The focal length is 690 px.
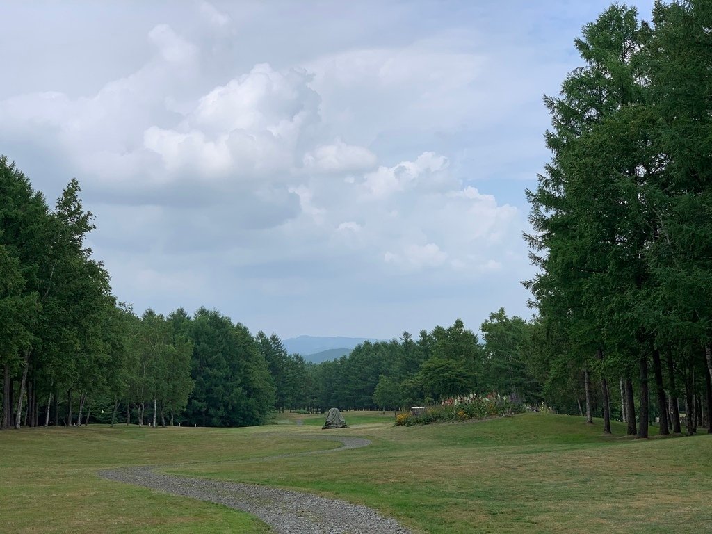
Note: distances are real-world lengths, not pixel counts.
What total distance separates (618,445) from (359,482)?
11977 millimetres

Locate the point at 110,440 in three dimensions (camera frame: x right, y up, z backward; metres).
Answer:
(-15.53, -10.99, -43.88)

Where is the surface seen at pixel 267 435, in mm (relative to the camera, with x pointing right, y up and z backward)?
(-6224, -11838, -48625)

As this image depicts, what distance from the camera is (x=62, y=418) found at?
74.3 m

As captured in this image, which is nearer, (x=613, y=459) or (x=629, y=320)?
(x=613, y=459)

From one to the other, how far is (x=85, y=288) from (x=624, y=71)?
3248 cm

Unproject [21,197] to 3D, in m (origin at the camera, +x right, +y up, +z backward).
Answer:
(-20.26, 4.19, -41.91)

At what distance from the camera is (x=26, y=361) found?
41.3 metres

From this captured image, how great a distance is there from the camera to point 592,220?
27.7 metres

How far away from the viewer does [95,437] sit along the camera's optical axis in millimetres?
44719

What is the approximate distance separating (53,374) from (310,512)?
3435 centimetres

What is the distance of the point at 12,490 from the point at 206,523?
8316 millimetres

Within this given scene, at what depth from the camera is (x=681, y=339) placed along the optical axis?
2486 centimetres

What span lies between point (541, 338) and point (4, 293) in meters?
30.7

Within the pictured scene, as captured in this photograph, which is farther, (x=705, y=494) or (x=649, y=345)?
(x=649, y=345)

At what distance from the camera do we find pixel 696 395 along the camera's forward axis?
130 feet

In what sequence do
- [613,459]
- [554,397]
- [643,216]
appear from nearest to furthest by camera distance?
[613,459] → [643,216] → [554,397]

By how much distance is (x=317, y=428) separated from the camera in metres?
58.4

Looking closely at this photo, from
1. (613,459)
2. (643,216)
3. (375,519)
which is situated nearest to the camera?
(375,519)

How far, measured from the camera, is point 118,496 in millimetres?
17156

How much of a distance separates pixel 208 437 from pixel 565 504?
39.3m

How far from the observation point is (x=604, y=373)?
31281mm

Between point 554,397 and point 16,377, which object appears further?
point 554,397
